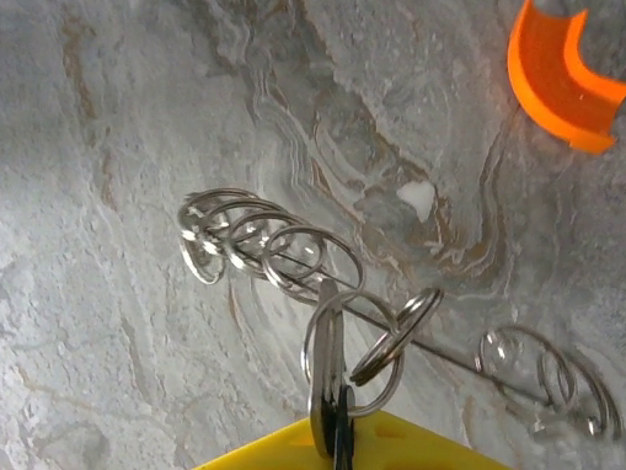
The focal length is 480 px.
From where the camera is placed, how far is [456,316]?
240mm

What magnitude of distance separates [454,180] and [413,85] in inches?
2.24

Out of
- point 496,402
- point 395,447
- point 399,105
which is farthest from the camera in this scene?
point 399,105

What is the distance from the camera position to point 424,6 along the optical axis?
26.8 centimetres

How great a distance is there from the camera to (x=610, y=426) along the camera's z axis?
0.738 ft

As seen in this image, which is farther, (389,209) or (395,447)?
(389,209)

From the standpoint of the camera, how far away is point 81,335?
25.7 centimetres

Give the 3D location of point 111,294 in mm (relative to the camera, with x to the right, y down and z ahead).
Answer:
(-107, 32, 259)

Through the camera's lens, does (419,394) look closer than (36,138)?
Yes

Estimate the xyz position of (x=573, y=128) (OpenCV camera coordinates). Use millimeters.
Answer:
(130, -53, 233)

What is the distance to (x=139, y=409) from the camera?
0.813 feet

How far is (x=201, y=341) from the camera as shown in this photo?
25.0 cm

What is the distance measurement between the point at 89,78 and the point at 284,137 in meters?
0.117

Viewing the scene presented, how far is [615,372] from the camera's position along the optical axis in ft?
0.751

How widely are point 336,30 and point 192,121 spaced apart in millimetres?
94

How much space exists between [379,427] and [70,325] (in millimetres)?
225

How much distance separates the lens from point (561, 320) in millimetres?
235
